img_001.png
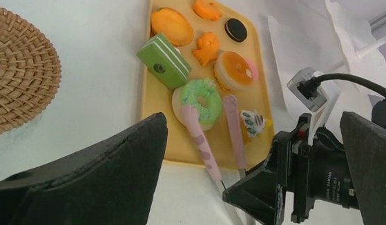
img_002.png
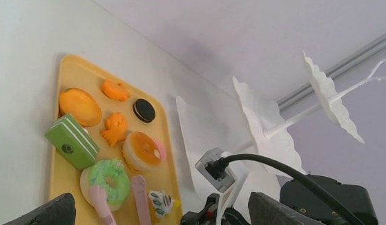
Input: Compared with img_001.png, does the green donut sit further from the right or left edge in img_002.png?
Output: Right.
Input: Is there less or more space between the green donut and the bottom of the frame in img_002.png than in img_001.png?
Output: Less.
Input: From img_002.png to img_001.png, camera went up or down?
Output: Down.
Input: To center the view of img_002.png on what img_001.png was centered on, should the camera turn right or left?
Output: Left.
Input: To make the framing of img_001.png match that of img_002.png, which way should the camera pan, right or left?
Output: Right.
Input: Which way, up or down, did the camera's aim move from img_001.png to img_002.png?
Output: Up.
